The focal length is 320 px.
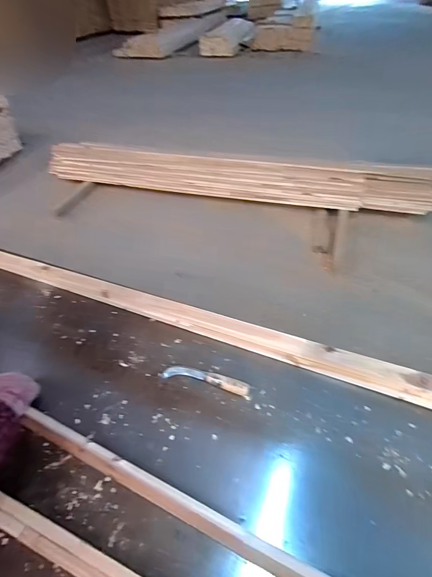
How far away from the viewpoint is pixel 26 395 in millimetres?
607

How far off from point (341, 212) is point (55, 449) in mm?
2198

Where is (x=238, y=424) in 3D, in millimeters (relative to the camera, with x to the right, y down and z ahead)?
(43, 260, 602)

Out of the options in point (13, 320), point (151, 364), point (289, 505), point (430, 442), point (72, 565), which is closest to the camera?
point (72, 565)

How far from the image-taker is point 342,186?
2.501m

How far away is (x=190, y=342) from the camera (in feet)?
2.424

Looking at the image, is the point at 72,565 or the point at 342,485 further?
the point at 342,485

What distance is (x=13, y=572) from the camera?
46.3 cm

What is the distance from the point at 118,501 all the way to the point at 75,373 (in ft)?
0.929

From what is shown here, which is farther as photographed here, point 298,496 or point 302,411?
point 302,411

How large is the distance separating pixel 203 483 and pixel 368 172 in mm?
2492

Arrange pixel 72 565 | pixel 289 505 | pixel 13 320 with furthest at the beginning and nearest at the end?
pixel 13 320 → pixel 289 505 → pixel 72 565

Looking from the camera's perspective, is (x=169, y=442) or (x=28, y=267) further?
(x=28, y=267)

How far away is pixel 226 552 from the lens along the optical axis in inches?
18.76

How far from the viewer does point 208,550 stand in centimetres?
47.6

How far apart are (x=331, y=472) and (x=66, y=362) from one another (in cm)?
58.5

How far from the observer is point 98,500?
1.707ft

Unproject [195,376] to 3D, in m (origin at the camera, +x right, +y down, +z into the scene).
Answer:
(-0.044, 0.186, 0.668)

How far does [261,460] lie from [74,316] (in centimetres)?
55.9

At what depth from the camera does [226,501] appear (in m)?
0.522

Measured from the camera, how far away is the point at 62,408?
633mm

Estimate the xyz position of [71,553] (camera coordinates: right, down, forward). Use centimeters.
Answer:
(-20.8, 38.1, 45.5)

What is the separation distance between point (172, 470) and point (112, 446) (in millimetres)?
122
